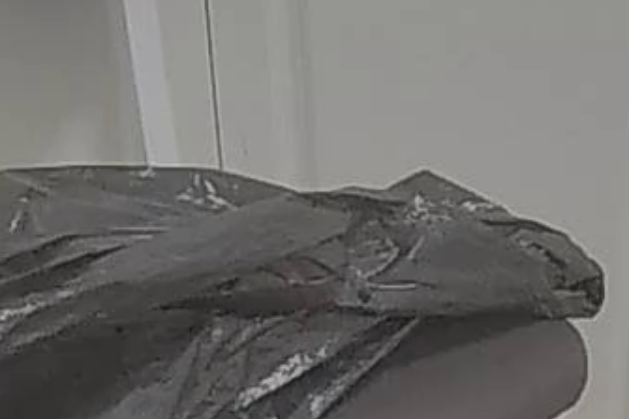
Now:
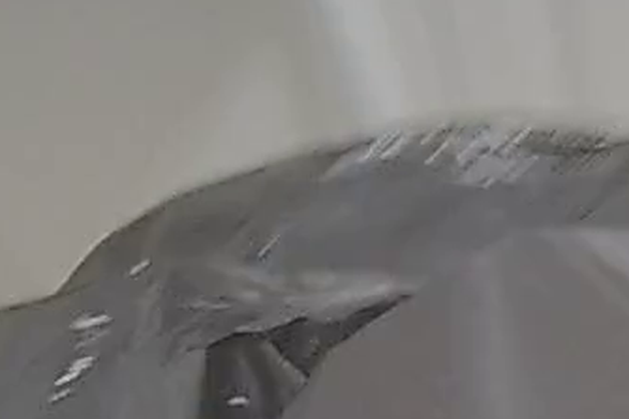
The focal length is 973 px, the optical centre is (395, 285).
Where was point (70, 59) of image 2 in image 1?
out of view
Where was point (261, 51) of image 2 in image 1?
[85, 113]
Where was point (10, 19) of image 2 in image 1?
out of view
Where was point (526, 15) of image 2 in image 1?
[280, 131]
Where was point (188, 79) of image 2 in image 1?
[22, 132]
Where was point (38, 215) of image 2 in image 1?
out of view
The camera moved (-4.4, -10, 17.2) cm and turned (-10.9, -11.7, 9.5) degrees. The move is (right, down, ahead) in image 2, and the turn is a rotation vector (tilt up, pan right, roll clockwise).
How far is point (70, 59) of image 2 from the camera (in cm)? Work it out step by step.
In image 1: out of view, so can't triangulate
Depth by eye ≈ 58.7 cm
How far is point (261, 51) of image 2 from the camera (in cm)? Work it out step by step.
In image 1: (85, 113)
Lens distortion: too large to triangulate
Depth by eye ≈ 57.3 cm
